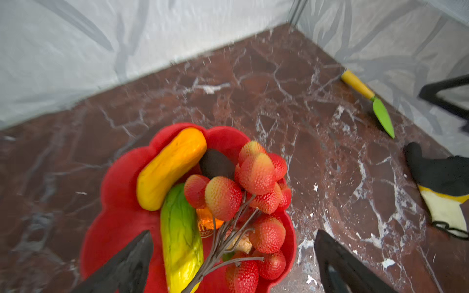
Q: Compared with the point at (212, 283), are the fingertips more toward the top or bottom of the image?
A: Top
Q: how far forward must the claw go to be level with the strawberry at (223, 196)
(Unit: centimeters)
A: Roughly 6.1 cm
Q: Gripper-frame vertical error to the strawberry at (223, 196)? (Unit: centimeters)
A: 2.6 cm down
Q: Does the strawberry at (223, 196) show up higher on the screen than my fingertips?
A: Yep
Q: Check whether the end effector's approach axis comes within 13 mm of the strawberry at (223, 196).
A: Nope
